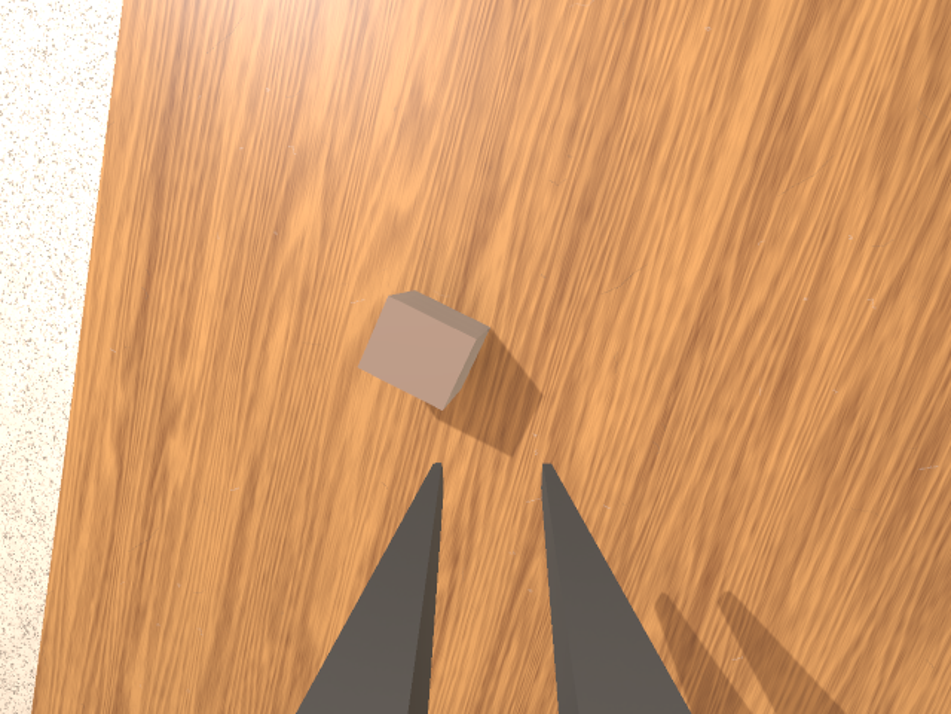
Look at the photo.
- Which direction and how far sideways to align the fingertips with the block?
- 1.1 in left
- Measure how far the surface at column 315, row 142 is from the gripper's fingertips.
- 7.6 in
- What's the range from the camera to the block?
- 9.5 in
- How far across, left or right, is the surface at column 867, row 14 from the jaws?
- 5.7 in right
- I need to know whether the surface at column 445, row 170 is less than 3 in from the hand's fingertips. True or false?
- False
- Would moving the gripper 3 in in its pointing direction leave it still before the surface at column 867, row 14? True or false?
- True
